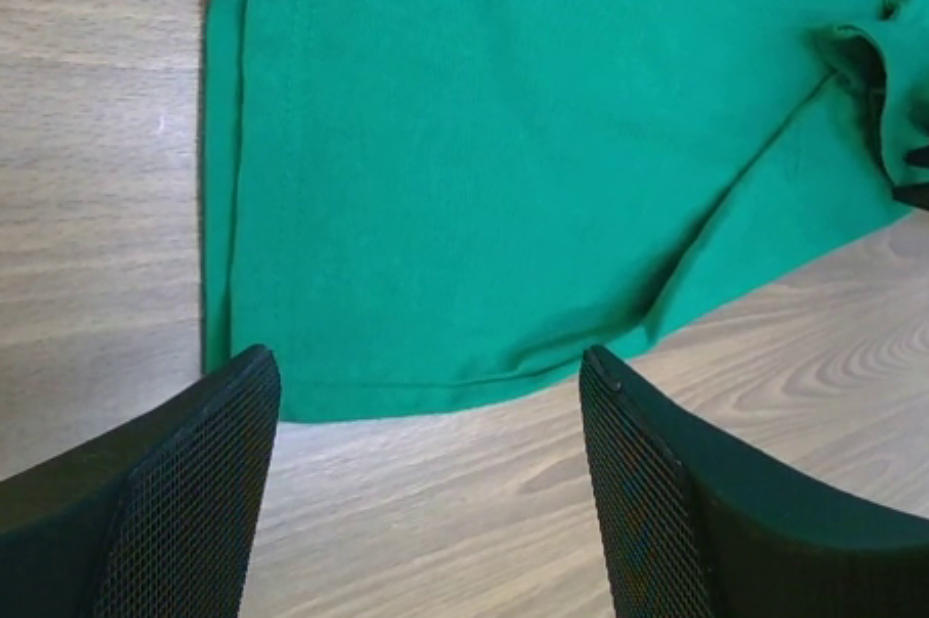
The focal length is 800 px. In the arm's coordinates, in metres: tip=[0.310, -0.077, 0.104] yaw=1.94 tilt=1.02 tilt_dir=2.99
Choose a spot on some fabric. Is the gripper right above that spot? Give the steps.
Fabric: pixel (586, 46)
Going straight down, the gripper lands at: (224, 308)
Offset right in the image ≈ 0.145 m
Offset up in the image ≈ 0.091 m
Image right, in the arm's axes = (cos(yaw), sin(yaw)) = (cos(1.94), sin(1.94)) = (-0.361, 0.933)
Image up, in the arm's axes = (-sin(yaw), cos(yaw)) = (-0.933, -0.361)
Move = offset right × image right + offset up × image up = 0.145 × (-0.361, 0.933) + 0.091 × (-0.933, -0.361) = (-0.137, 0.102) m
New position = tip + move = (0.310, -0.077) + (-0.137, 0.102) = (0.173, 0.025) m
Distance to move = √((-0.137)² + 0.102²) = 0.171 m
Lined up (within 0.02 m)? 0.171 ≥ 0.02, so no
